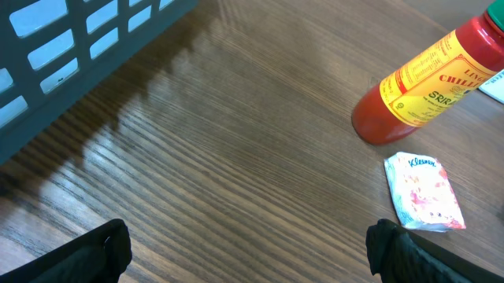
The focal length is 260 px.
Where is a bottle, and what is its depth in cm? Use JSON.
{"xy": [450, 69], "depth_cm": 19.7}
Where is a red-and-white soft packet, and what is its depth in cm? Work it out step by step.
Position in the image: (428, 209)
Edges: (409, 153), (434, 230)
Size in pixels = sqrt((434 - 409)^2 + (230 - 153)^2) = 81 px
Physical size ≈ 7.5 cm
Depth = focal length * physical size / size in pixels = 260 * 7.5 / 81 = 24.1 cm
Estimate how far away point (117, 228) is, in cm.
8.8
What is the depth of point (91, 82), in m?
0.198
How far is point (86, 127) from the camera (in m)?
0.192
